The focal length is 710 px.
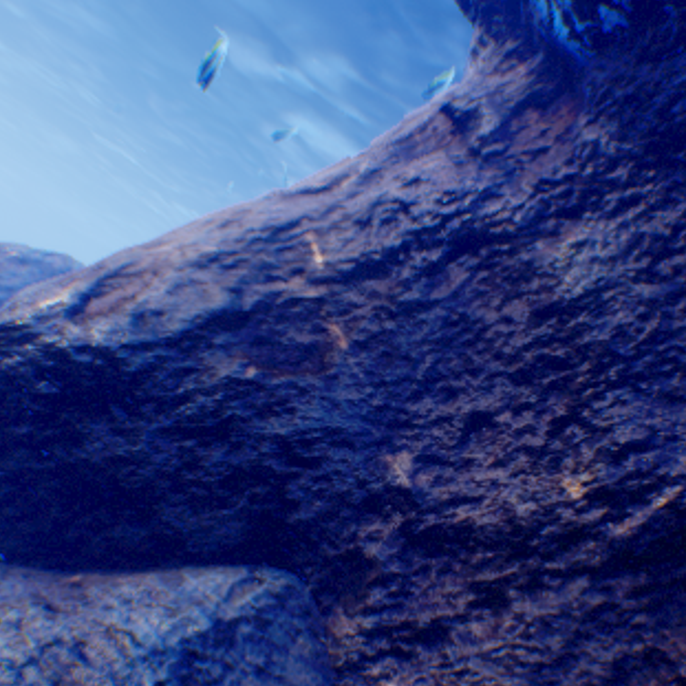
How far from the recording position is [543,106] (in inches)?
169

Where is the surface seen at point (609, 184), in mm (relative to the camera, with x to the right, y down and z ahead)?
(1402, -807, 3725)

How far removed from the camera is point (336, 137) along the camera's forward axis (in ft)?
66.1

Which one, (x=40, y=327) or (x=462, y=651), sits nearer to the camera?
(x=462, y=651)

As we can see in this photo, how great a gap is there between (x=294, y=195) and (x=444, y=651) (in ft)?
10.3

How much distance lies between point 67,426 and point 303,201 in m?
2.07

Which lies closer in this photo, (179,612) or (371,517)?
(179,612)

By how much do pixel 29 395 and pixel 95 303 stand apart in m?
0.62

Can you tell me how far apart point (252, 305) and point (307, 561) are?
1456mm

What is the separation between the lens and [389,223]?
435 cm

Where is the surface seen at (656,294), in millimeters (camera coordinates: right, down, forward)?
(1558, -225, 3454)

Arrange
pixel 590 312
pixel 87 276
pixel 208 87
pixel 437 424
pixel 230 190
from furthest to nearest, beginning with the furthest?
pixel 230 190
pixel 208 87
pixel 87 276
pixel 437 424
pixel 590 312

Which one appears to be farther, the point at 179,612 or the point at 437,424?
the point at 437,424

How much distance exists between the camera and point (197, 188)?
33.7 meters

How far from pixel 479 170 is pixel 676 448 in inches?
79.7

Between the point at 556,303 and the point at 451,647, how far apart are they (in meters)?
1.84

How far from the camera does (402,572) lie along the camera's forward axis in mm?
3546

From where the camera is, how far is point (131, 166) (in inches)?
1458

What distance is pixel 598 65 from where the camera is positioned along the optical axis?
12.5 feet

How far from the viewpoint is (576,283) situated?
12.0 ft

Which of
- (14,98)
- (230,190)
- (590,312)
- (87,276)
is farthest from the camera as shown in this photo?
(14,98)

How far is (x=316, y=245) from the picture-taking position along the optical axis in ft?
14.2

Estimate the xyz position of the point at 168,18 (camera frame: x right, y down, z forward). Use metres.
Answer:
(-4.34, -8.08, 19.47)
